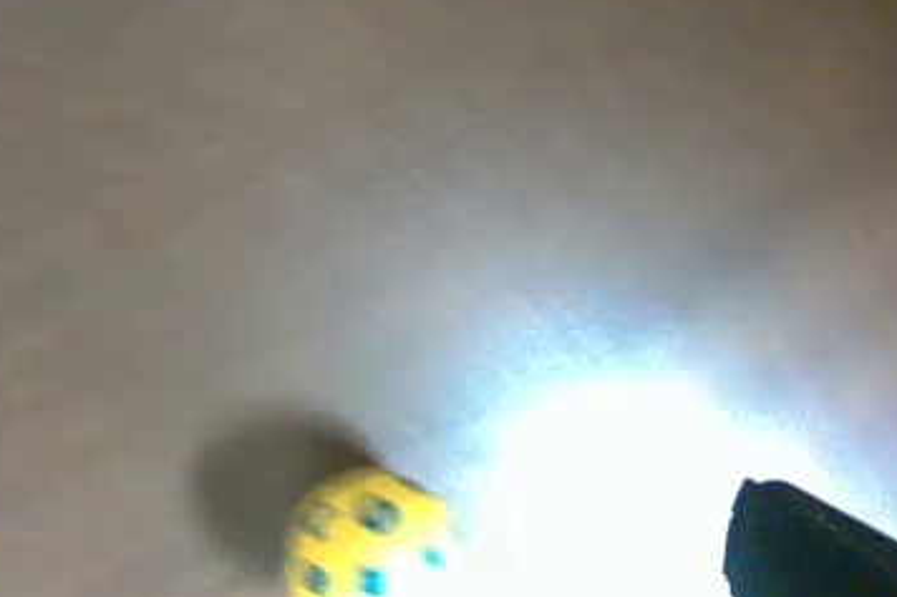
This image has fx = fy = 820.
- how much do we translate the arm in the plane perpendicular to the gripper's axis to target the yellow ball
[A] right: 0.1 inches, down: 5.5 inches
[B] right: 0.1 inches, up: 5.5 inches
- [A]
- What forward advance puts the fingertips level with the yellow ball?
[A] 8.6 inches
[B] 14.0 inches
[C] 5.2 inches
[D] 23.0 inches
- [C]
